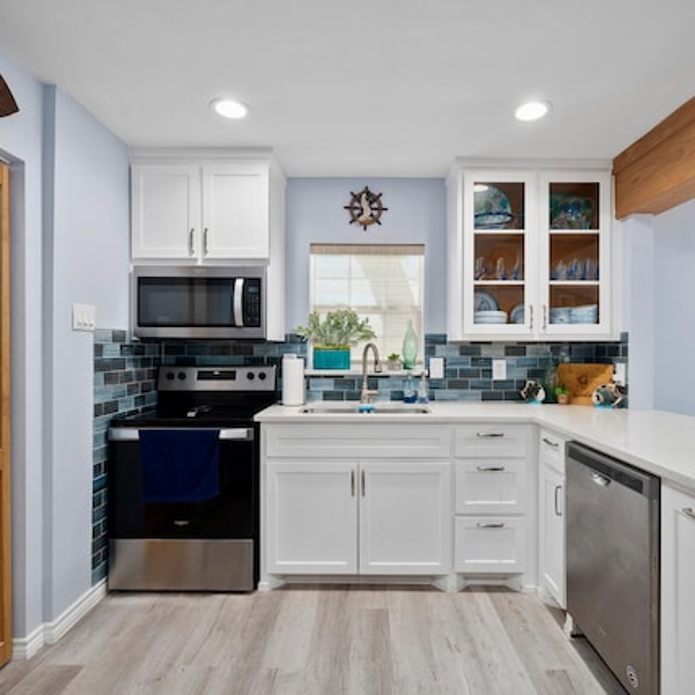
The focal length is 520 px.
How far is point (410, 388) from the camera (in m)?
3.180
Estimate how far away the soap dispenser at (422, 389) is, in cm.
319.6
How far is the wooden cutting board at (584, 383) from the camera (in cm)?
310.7
